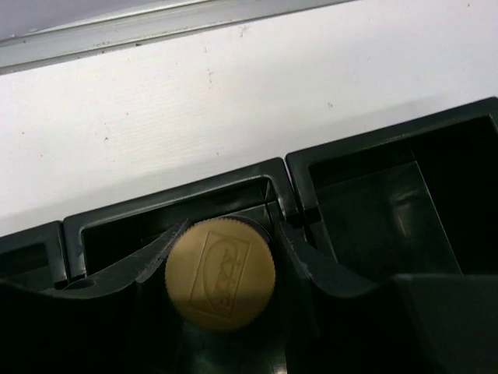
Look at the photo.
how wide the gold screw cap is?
29 mm
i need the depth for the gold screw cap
78 mm
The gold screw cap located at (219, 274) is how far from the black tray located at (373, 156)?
129 mm
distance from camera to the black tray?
171 mm
